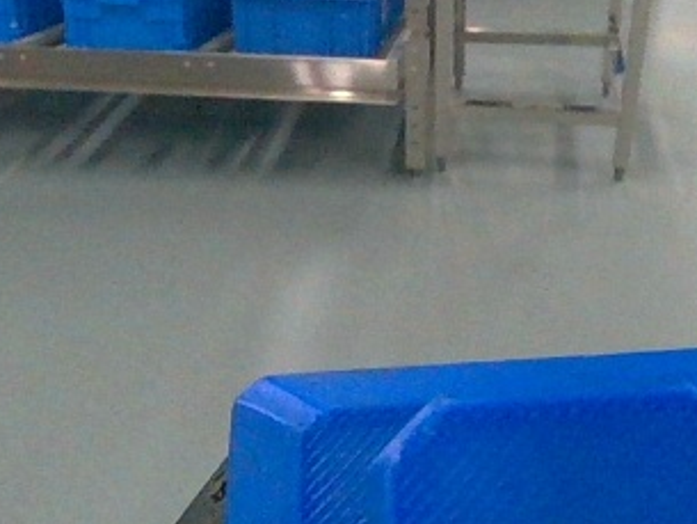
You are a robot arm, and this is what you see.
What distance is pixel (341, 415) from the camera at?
approx. 0.071 meters
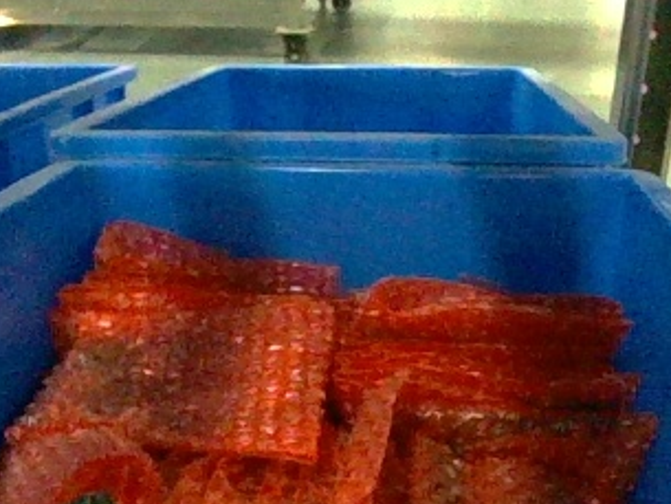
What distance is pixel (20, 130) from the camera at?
approx. 0.718 meters
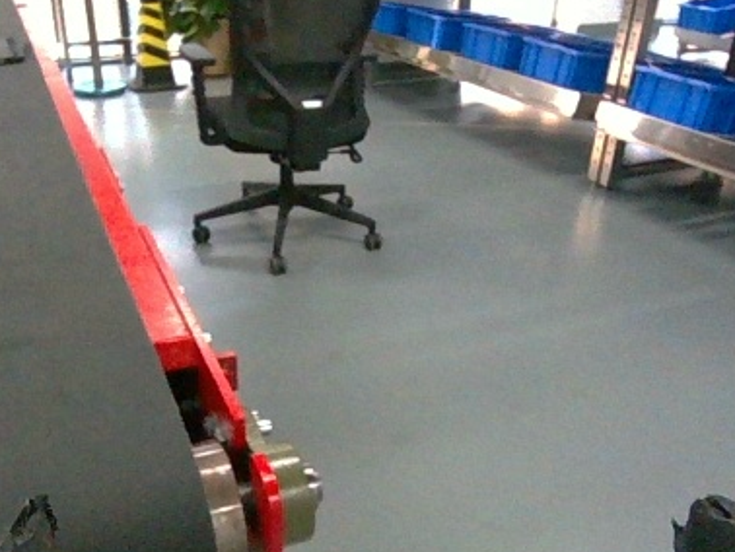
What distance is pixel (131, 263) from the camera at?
approx. 0.678 meters
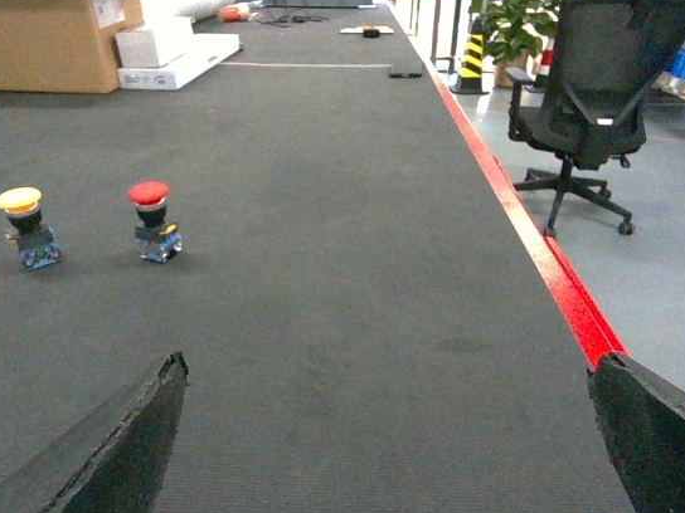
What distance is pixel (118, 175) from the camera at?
approx. 0.748 meters
